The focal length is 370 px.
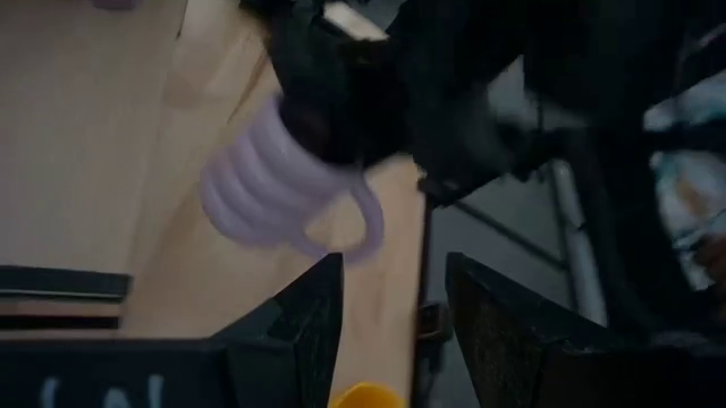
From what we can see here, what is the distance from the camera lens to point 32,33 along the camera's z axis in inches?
9.95

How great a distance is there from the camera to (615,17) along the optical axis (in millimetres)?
133

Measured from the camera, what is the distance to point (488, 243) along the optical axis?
2006mm

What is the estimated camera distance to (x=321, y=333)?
0.247 ft

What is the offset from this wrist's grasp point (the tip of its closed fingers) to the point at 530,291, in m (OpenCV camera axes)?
(0.025, -0.001, -0.031)

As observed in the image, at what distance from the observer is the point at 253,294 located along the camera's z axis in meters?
0.407

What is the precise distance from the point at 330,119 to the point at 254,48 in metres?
0.443

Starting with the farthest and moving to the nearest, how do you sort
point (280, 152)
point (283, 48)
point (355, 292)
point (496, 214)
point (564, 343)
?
point (496, 214) → point (355, 292) → point (280, 152) → point (283, 48) → point (564, 343)

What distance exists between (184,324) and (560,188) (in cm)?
295.1

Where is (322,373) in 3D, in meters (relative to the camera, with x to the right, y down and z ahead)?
(-0.009, 0.036, 0.079)

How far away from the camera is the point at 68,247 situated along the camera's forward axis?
0.211 meters

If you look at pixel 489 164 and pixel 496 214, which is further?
pixel 496 214

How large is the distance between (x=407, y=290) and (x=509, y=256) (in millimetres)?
1713

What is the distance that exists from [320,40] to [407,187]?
45.5cm

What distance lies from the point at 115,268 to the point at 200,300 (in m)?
0.167

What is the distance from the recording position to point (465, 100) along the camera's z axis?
0.653ft

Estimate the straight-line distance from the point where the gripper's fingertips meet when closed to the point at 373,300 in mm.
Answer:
395

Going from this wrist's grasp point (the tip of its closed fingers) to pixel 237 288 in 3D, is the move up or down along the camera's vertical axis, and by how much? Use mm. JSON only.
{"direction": "down", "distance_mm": 70}

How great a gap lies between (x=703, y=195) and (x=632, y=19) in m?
2.422

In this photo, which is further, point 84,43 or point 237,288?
point 237,288

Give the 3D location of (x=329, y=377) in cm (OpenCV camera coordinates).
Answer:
(-0.8, 4.1, 8.7)

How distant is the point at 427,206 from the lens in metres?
0.632

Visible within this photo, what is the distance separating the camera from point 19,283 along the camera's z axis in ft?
0.557

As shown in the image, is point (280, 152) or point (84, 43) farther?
point (84, 43)

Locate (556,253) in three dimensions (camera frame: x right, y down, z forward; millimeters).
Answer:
(1229, 296, 2350)

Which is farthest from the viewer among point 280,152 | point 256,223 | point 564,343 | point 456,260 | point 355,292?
point 355,292

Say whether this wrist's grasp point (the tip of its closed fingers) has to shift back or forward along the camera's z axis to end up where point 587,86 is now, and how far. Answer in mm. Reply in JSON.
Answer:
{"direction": "forward", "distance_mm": 42}
